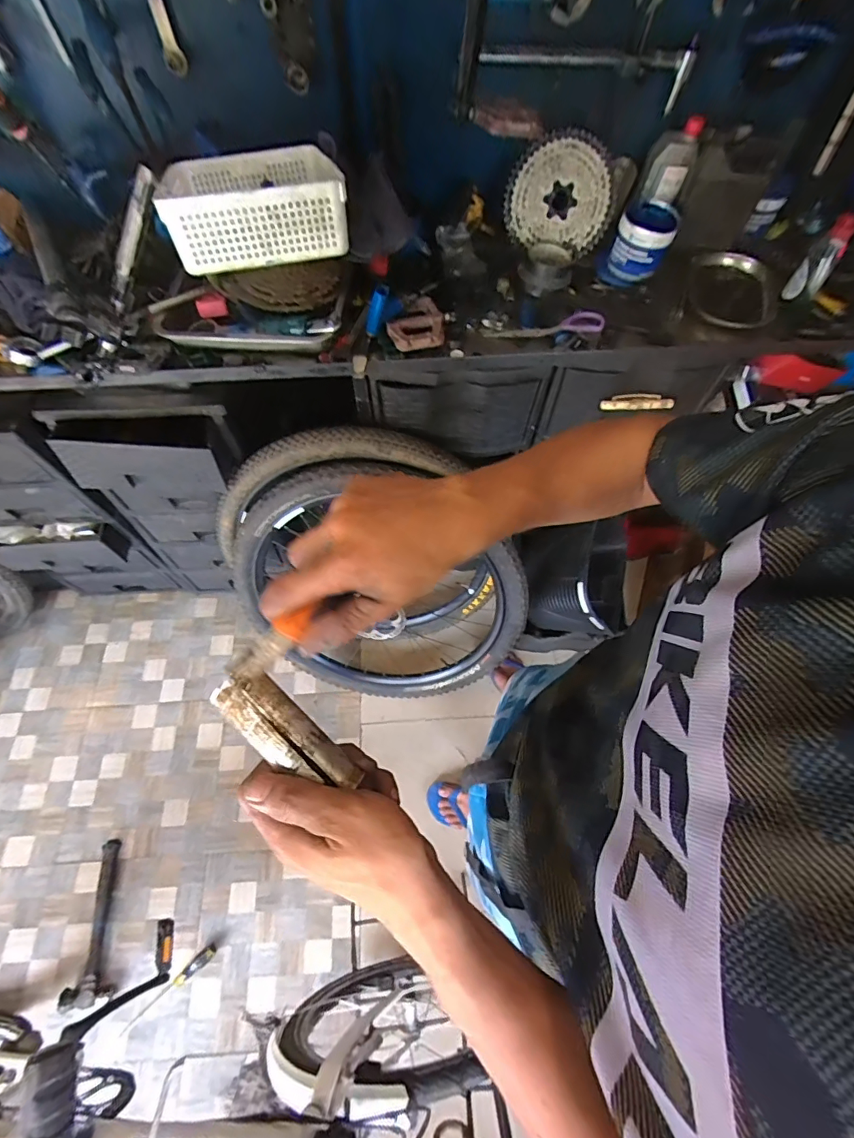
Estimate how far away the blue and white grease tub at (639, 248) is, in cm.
92.8
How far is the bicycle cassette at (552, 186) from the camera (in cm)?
91.8
